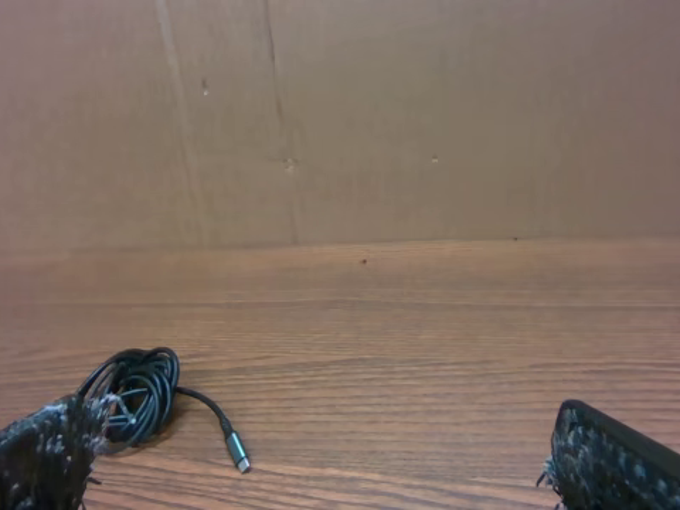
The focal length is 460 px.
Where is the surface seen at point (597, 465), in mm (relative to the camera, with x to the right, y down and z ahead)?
(45, 37, 81)

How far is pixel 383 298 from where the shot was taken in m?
0.50

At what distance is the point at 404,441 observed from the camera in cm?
32.2

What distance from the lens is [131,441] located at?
33.1 cm

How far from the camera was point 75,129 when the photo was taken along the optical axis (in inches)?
25.32

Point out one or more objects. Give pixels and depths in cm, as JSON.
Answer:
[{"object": "cardboard wall", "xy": [336, 128], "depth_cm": 58.5}, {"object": "coil", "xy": [135, 393], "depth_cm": 34.7}]

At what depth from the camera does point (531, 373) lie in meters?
0.37

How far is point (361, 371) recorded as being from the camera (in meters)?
0.40

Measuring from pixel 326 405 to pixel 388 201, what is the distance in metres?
0.32

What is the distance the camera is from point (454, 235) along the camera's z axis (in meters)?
0.62

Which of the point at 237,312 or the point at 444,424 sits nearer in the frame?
the point at 444,424

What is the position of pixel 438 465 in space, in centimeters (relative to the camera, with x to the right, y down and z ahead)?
(6.4, 13.8, 30.2)

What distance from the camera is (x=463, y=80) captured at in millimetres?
539

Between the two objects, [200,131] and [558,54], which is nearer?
[558,54]

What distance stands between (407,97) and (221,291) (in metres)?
0.33

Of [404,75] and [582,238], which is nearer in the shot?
[404,75]

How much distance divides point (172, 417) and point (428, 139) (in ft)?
1.38

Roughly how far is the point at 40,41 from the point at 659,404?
0.79m
